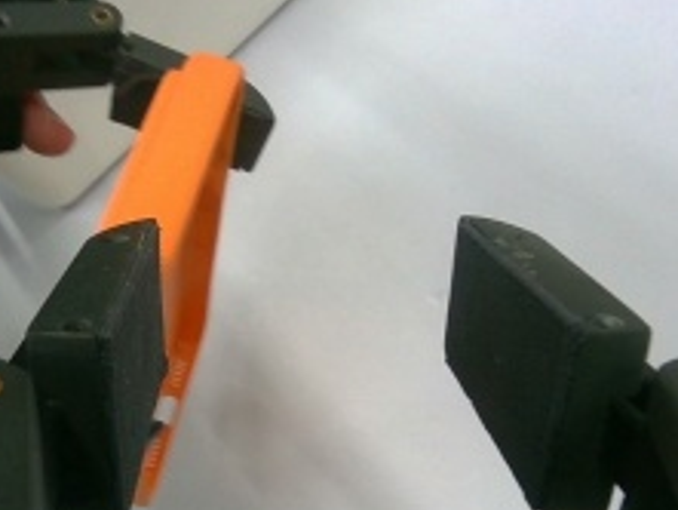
Seen from the camera, the surface at (296, 308) lies further off than the surface at (62, 4) by about 13.6 cm.
The image puts the surface at (35, 96) at a depth of 17.1 cm.
The image puts the surface at (593, 182) at a depth of 28.4 cm.
The depth of the surface at (170, 130) is 12.8 cm.
Between the surface at (296, 13) and the surface at (308, 437), the object deeper in the scene is the surface at (296, 13).
